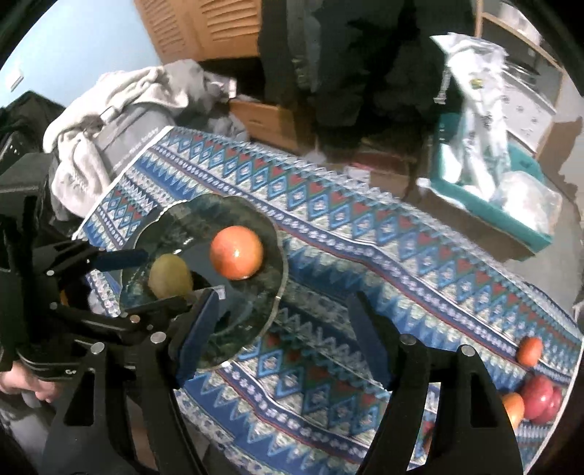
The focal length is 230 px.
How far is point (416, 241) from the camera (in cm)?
25.0
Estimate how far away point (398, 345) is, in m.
0.069
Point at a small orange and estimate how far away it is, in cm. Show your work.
Position in the image: (236, 248)
Edge pixels: (236, 225), (236, 279)
Size in pixels = 279 - 225 = 54 px
Actual size ≈ 6.2 cm
Depth = focal length × actual size / size in pixels = 230 × 6.2 / 54 = 26.4 cm
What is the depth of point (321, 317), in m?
0.231
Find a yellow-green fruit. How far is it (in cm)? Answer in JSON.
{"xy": [169, 279], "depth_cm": 24.7}
